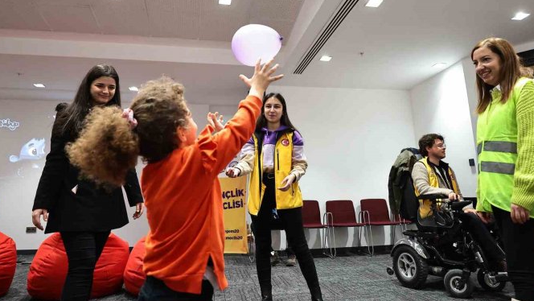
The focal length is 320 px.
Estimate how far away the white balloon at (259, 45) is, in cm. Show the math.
Edge pixels: (231, 45), (281, 45)
True span ≈ 22.2 cm
Span in the image = 281 - 231 = 50 px
Depth = focal length · true span / span in the image = 320 · 22.2 / 50 = 142.1 cm
